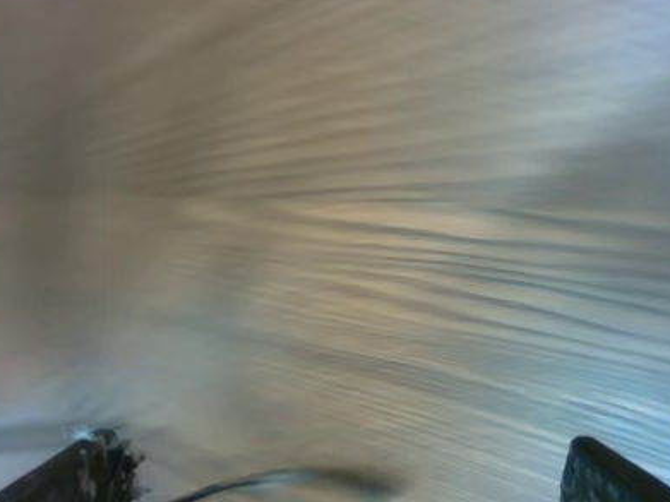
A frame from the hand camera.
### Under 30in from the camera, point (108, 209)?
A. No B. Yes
B.

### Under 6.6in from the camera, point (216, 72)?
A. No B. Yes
A.

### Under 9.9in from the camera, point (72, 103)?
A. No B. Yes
A.

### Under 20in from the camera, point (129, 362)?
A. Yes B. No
A.

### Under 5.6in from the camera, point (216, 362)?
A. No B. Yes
A.

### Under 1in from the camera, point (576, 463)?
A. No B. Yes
A.

